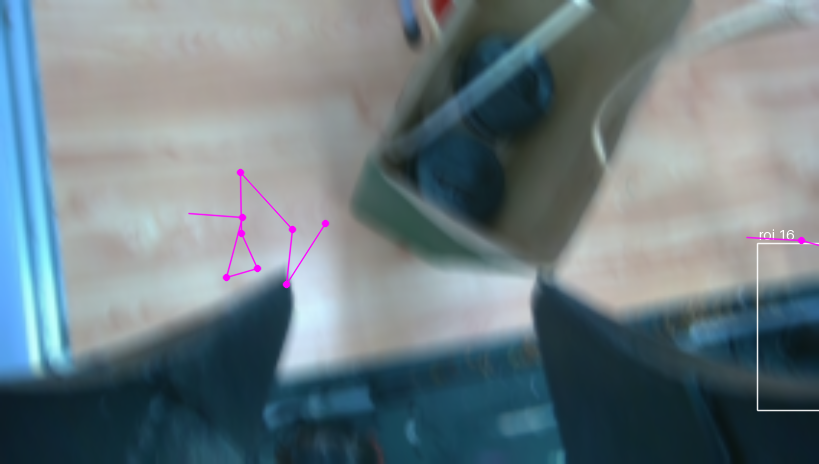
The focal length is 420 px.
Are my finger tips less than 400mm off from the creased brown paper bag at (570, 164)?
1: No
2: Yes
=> 2
